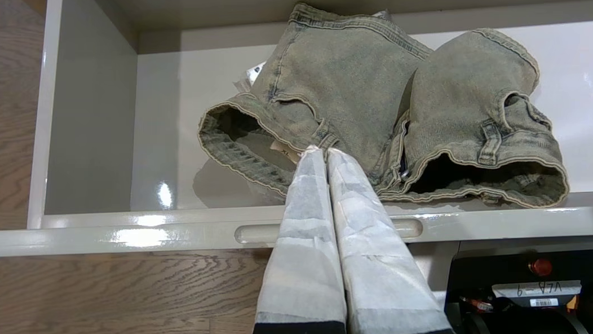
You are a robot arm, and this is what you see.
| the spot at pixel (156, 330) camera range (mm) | 742 |
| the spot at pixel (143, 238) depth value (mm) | 229 |
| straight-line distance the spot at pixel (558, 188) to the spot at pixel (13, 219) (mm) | 1000 |
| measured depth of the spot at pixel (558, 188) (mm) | 237 |
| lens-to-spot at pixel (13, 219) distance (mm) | 811 |
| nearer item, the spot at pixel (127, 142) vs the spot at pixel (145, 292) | spot at pixel (127, 142) |
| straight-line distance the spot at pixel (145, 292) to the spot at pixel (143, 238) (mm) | 616 |
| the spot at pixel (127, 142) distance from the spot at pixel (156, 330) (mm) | 489 |
